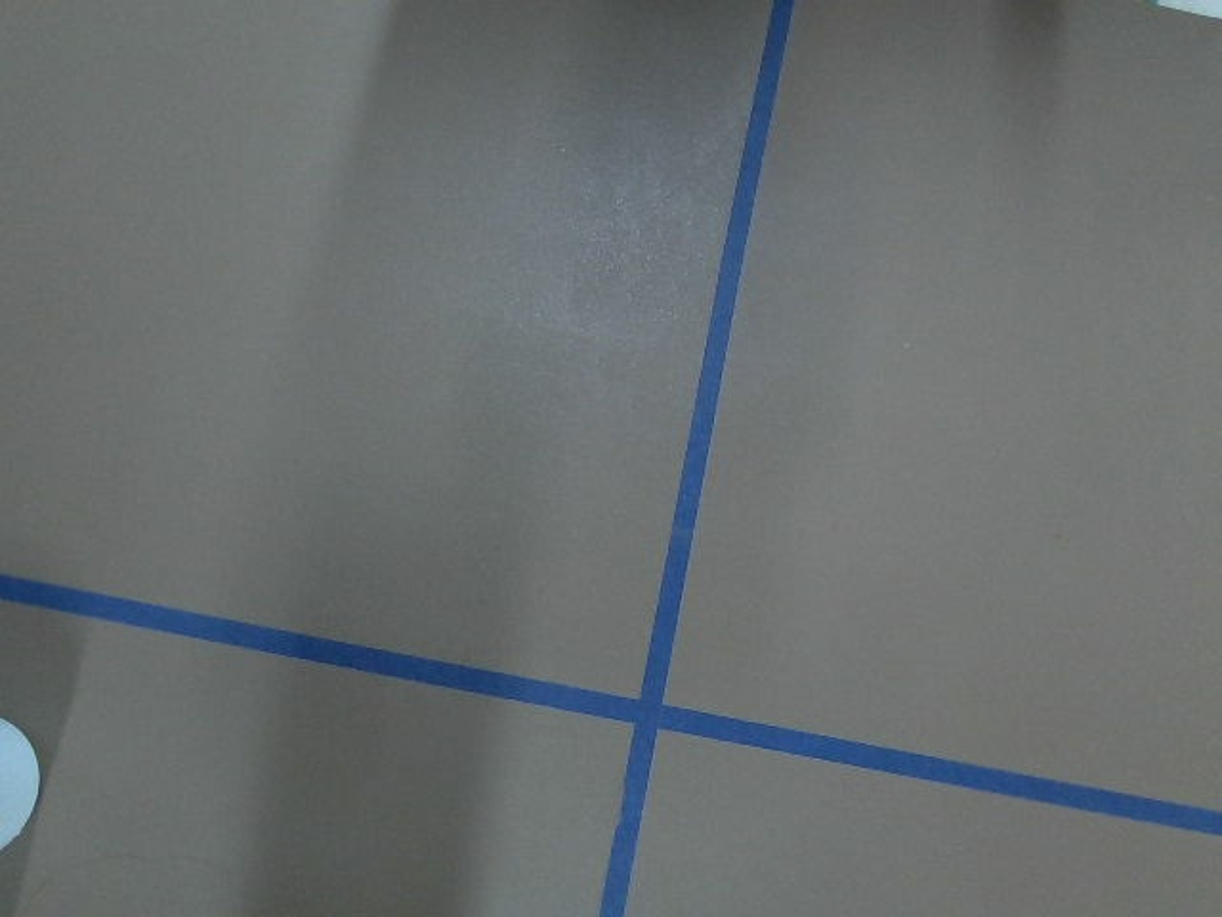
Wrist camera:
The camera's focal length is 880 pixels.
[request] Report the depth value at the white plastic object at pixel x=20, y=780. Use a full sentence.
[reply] Looking through the camera, the white plastic object at pixel x=20, y=780 is about 34.5 cm away.
